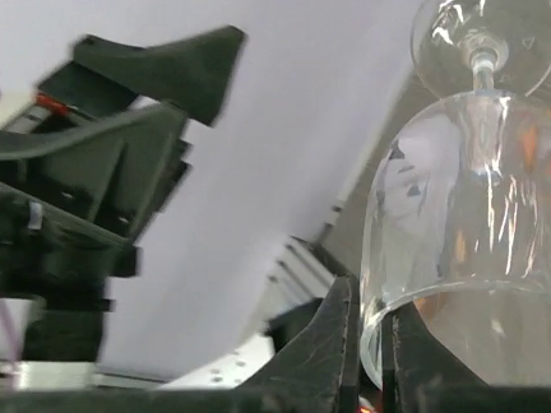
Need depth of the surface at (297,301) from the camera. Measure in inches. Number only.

33

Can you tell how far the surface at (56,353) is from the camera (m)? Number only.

0.45

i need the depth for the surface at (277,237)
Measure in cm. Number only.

89

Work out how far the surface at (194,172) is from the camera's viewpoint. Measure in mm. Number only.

803

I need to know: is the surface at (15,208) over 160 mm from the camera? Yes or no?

Yes.

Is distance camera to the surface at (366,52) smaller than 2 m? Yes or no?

Yes.

